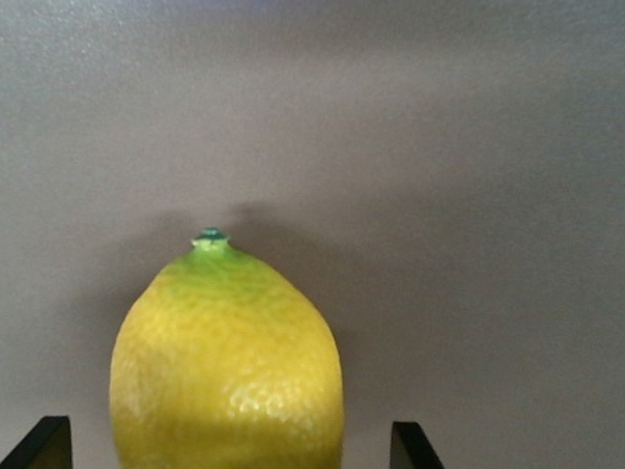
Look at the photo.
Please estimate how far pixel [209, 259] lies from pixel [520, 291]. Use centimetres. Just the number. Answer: 9.7
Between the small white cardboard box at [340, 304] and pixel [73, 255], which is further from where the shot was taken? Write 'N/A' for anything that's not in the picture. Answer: N/A
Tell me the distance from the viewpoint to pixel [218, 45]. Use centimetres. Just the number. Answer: 13.7
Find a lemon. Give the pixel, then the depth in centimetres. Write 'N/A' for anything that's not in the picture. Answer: [227, 409], 11.9 centimeters
